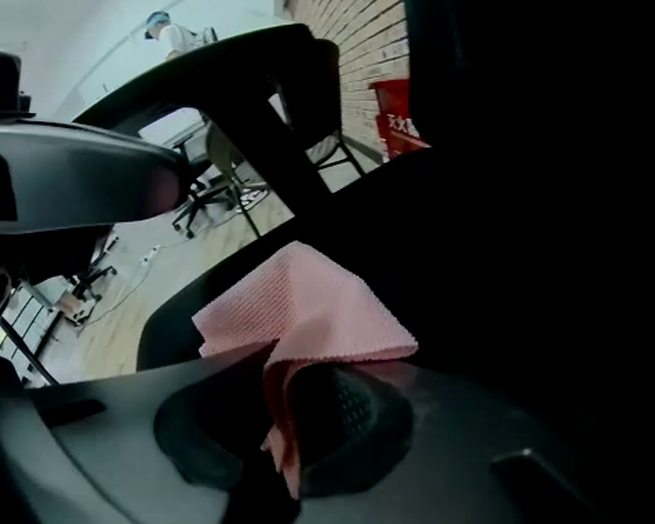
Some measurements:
Query: Which is farther away in this picture, point (404, 127) or point (203, 255)?
Result: Point (203, 255).
Query: Quick one: depth of point (127, 86)? Use cm. Round it. Spell it out.
Result: Seven centimetres.
Query: Point (356, 115) or point (195, 306): which one is farther away from the camera?
Result: Point (356, 115).
